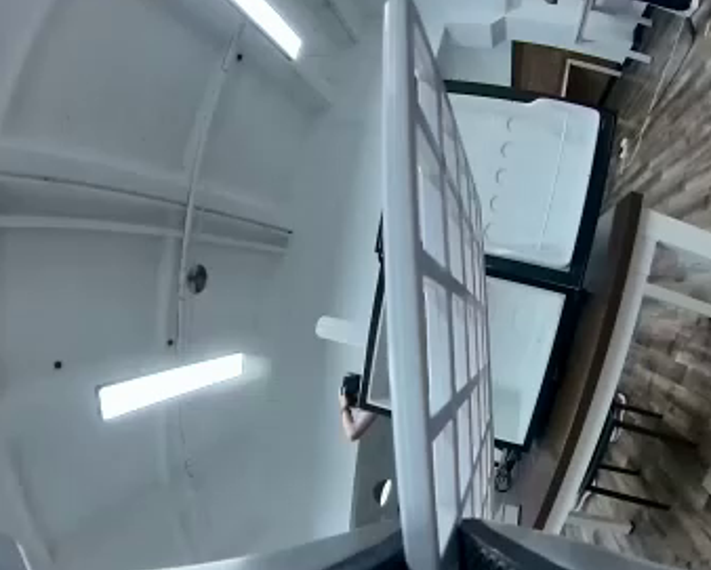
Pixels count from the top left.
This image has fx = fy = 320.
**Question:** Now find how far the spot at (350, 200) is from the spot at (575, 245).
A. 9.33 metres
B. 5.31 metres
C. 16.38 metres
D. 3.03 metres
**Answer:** D

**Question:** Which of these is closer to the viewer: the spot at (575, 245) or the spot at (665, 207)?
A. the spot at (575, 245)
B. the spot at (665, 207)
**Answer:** A

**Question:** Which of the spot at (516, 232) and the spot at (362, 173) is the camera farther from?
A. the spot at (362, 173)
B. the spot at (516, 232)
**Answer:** A

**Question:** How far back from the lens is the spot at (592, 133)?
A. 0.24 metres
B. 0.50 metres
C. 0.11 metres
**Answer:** B

